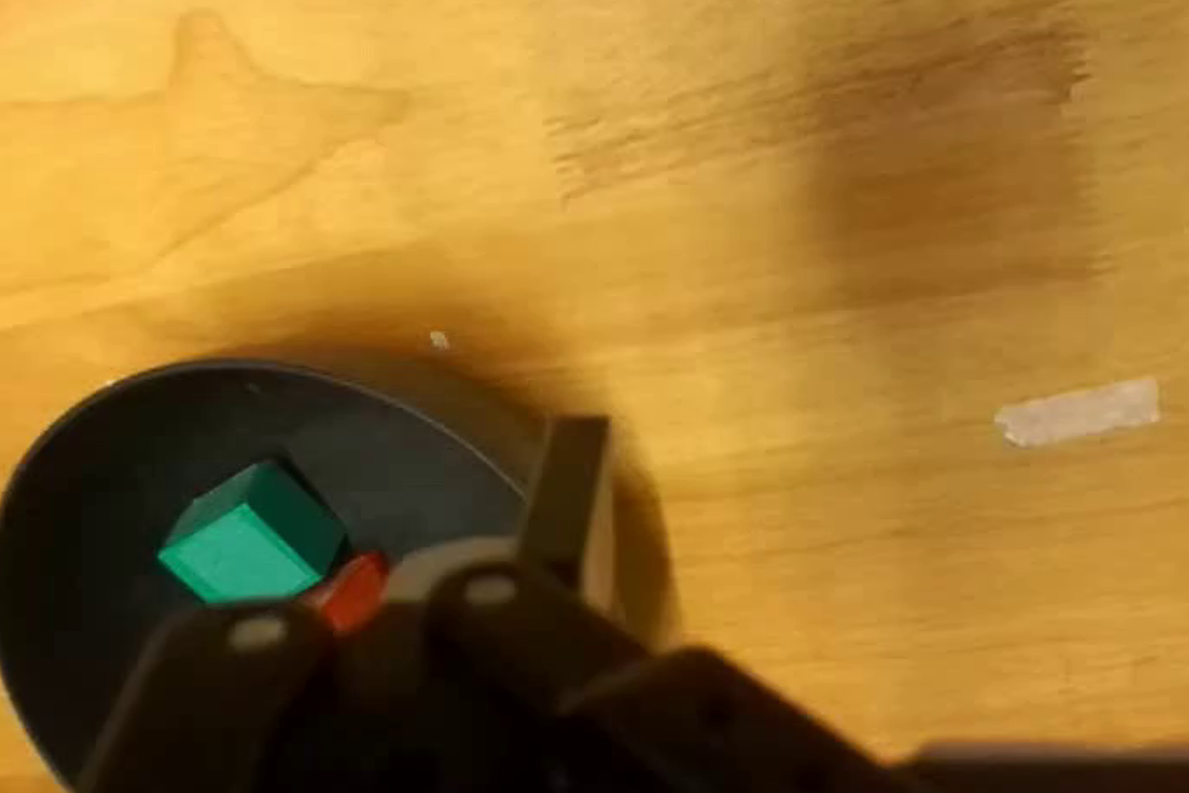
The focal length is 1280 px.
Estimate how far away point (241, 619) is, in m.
0.105
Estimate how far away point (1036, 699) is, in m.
0.365
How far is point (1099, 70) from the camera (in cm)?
30.5
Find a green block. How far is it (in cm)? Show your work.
Location: (255, 542)
Edges: (202, 496), (301, 590)
Size in pixels = sqrt((301 - 202)**2 + (590 - 496)**2) = 137 px
Actual size ~ 3.8 cm
Distance from the camera = focal length * actual size / size in pixels = 1280 * 3.8 / 137 = 35.5 cm
